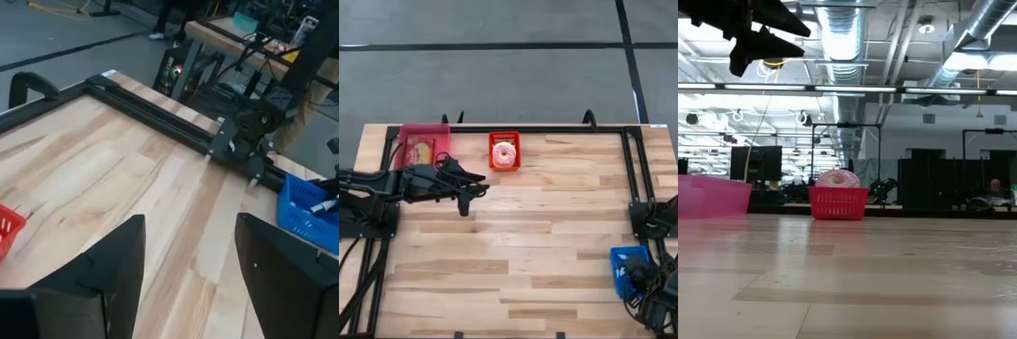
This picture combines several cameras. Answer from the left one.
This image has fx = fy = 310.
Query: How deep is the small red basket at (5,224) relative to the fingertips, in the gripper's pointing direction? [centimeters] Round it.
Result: 19 centimeters
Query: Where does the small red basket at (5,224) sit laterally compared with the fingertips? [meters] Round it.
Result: left: 0.18 meters
